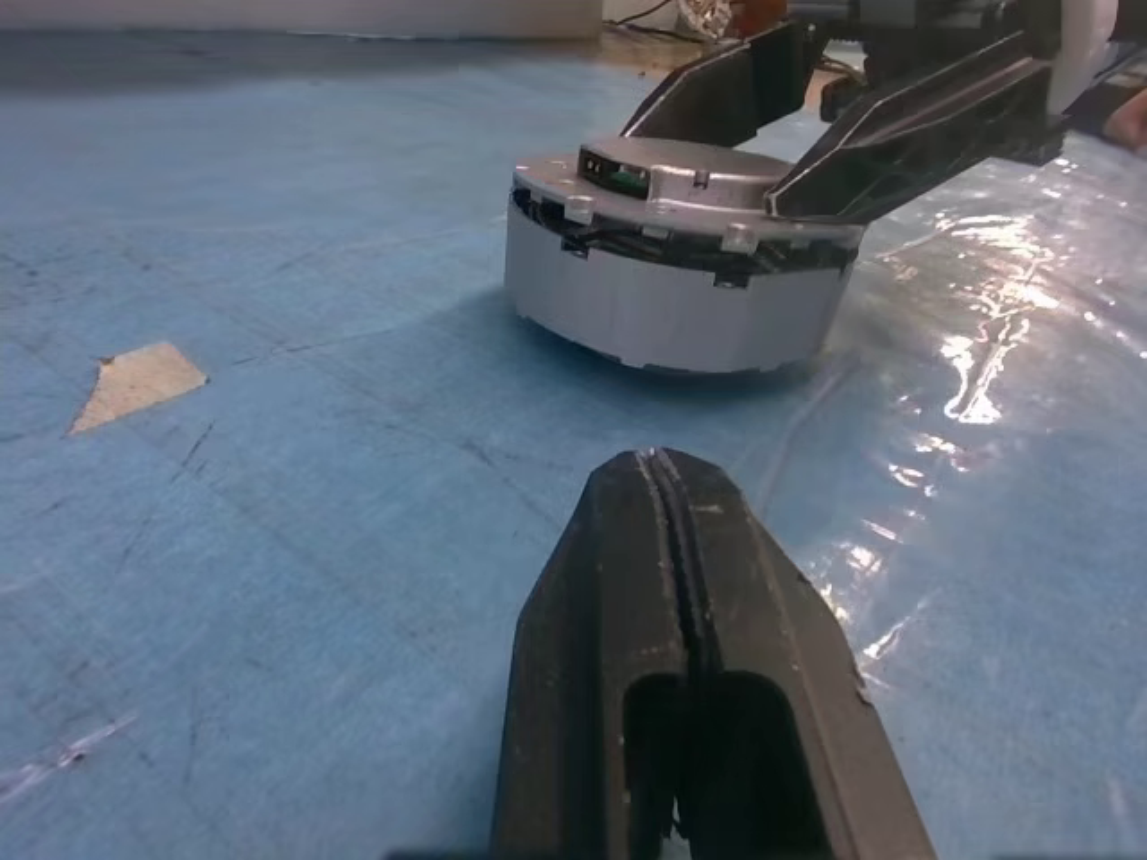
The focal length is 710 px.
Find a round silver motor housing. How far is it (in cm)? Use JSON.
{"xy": [647, 251], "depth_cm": 15.3}
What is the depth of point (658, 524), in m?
0.077
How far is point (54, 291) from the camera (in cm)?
18.4
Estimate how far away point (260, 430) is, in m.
0.146
